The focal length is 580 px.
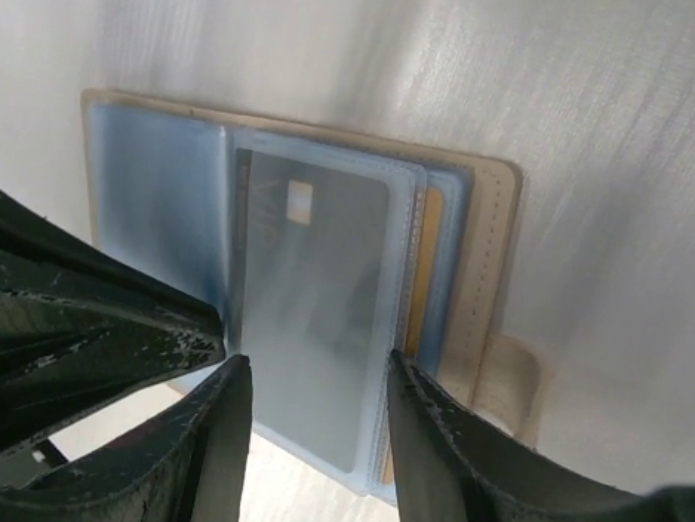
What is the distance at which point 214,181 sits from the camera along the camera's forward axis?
7.09 inches

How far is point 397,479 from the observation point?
126 mm

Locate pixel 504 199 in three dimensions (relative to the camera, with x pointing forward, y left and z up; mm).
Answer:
(135, -36, 14)

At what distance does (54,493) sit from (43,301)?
9.4 centimetres

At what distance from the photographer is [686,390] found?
12.0cm

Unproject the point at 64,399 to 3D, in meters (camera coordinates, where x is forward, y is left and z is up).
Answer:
(0.168, 0.084, -0.041)

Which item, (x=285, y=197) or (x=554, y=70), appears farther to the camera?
(x=285, y=197)

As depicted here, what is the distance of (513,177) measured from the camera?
0.435 ft

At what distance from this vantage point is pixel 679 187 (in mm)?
114

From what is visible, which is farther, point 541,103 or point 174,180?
point 174,180

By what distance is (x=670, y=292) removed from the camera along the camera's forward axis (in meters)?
0.119

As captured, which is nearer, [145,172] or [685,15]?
[685,15]

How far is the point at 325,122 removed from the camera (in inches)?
6.24

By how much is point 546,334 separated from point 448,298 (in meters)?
0.025

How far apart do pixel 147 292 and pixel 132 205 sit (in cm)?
4.7

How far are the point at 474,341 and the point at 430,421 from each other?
2.00 inches

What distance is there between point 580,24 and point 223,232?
0.113m

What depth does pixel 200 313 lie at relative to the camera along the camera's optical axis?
183 millimetres

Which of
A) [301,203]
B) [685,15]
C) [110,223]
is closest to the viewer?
[685,15]

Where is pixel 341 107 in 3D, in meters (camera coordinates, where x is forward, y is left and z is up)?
(0.155, 0.002, 0.040)

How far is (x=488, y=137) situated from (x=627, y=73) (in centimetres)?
3.1

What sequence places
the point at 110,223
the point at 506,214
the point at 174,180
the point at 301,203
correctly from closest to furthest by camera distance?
the point at 506,214 < the point at 301,203 < the point at 174,180 < the point at 110,223

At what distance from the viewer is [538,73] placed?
4.94 inches
